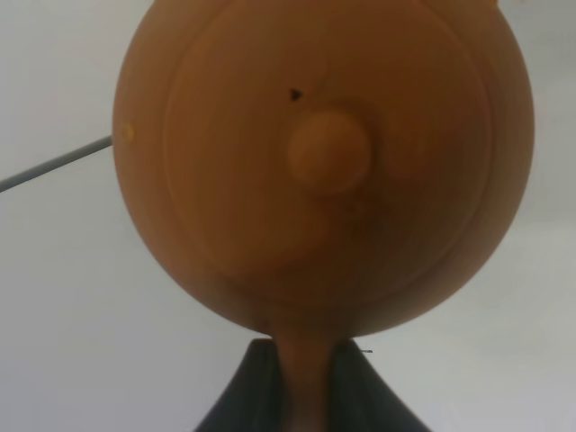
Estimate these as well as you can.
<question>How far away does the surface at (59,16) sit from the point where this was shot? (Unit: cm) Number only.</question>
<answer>24.3</answer>
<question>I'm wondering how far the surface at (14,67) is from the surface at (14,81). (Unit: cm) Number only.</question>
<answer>0.7</answer>
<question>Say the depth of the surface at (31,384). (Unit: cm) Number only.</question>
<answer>34.8</answer>
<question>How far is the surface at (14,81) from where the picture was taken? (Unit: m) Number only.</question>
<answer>0.257</answer>
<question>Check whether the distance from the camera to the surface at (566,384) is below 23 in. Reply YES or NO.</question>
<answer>YES</answer>
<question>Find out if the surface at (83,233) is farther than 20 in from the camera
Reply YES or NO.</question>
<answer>NO</answer>
